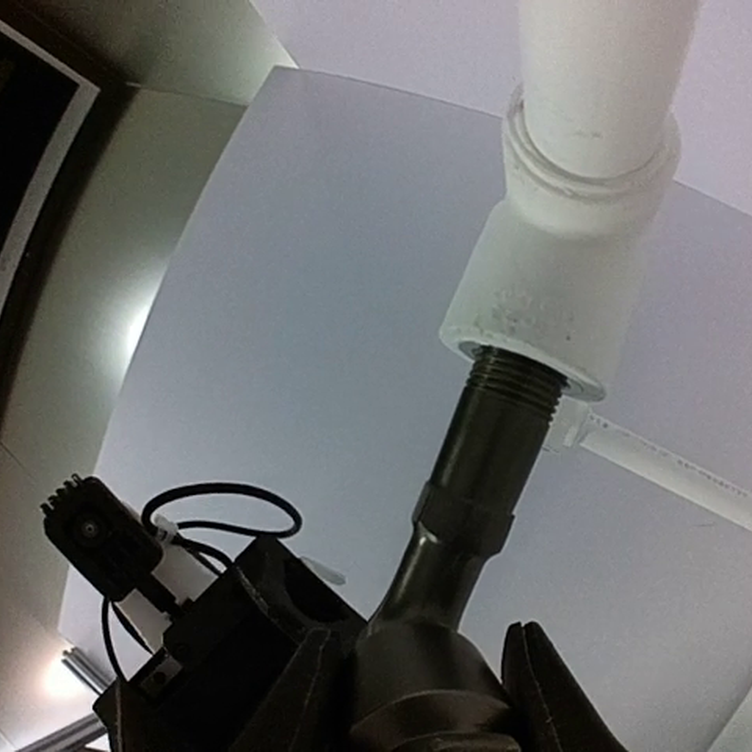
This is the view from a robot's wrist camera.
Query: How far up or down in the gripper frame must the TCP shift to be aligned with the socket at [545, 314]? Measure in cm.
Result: 5.6 up
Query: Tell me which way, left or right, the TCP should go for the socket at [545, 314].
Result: right
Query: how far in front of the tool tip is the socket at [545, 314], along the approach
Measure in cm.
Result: 3.0
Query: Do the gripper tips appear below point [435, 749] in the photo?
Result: no
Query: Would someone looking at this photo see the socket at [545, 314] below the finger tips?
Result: no
